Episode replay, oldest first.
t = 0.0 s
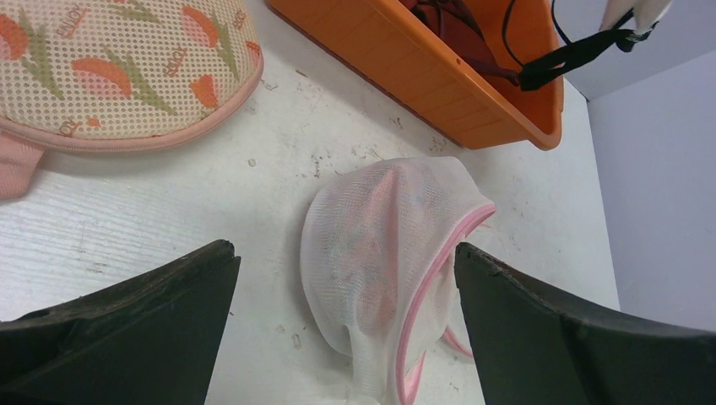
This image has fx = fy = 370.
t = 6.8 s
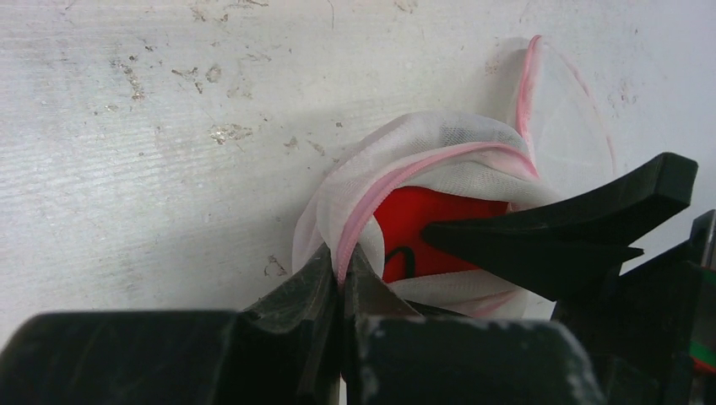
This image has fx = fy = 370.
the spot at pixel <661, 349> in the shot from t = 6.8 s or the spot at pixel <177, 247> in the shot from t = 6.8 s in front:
The spot at pixel <661, 349> in the shot from t = 6.8 s.
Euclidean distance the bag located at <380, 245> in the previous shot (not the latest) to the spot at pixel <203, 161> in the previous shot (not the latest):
144 mm.
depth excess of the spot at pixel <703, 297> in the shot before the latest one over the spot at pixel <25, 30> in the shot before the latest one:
441 mm.
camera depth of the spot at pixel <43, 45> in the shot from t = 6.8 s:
165 mm.
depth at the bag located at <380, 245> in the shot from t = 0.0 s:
260 mm.
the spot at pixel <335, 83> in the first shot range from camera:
370 mm.
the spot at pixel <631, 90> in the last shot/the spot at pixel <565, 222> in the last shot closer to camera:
The spot at pixel <565, 222> in the last shot.
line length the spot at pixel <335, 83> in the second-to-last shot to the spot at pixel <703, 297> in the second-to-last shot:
734 mm.
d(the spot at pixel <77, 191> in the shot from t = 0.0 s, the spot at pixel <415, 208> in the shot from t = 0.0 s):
212 mm.
